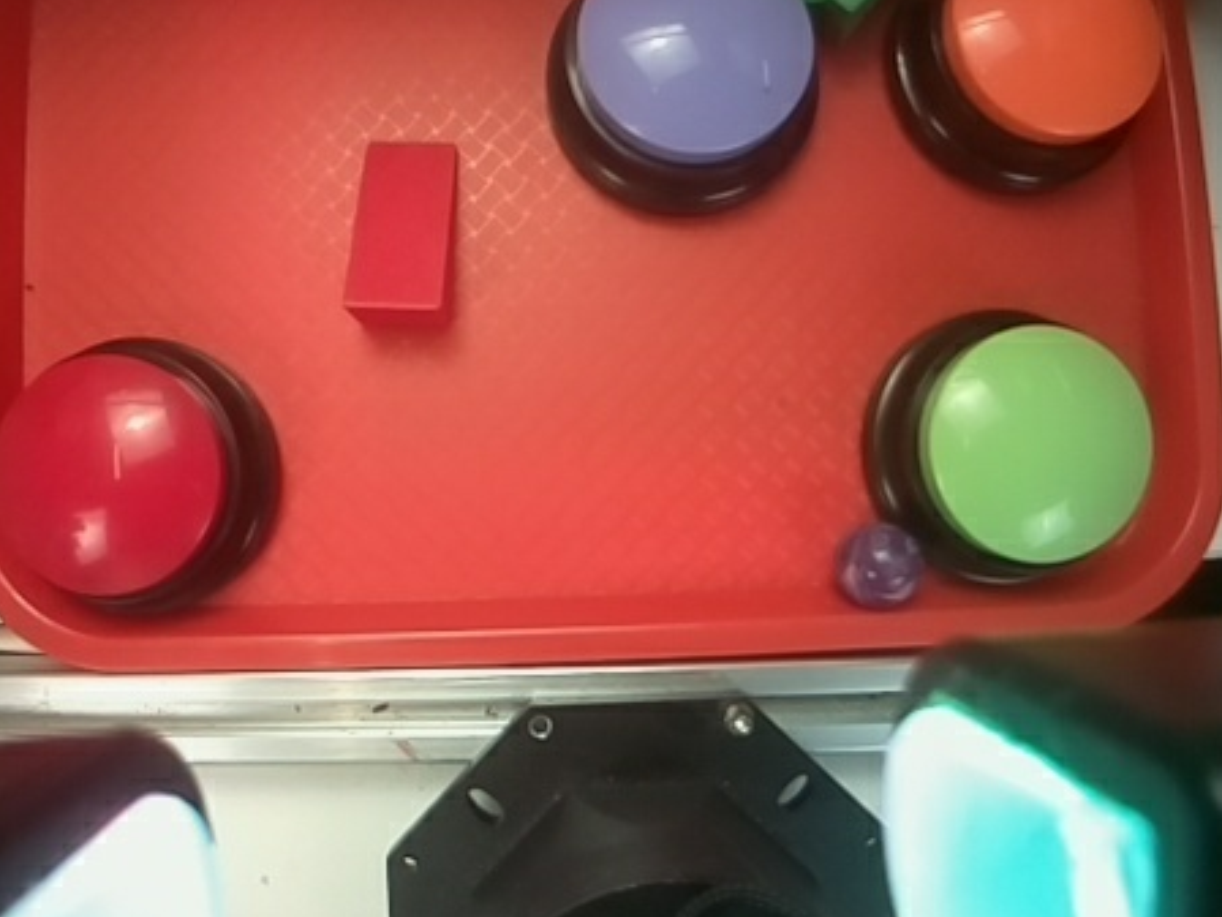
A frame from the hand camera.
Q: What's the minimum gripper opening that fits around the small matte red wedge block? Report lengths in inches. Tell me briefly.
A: 1.2 inches wide.
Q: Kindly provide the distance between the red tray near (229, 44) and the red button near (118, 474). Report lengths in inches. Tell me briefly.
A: ~5.8 inches
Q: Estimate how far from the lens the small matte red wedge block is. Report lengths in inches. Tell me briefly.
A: Looks like 10.8 inches.
